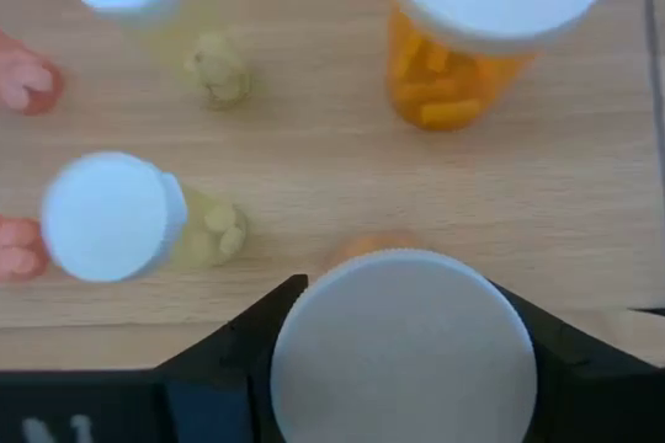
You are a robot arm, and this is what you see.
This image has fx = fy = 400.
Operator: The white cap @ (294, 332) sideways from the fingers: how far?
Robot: 19 mm left.
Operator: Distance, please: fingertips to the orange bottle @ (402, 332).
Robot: 37 mm, roughly.
